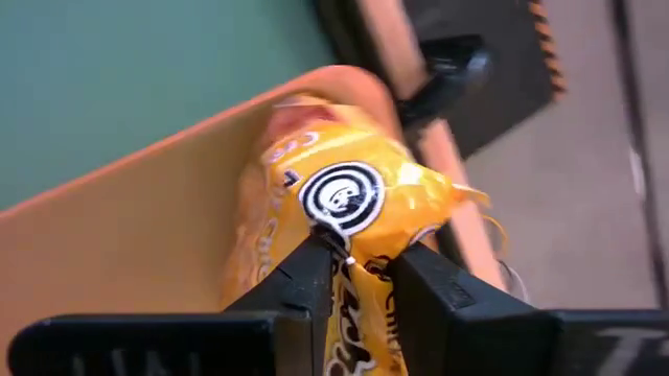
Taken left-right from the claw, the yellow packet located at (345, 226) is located 7 mm to the left.
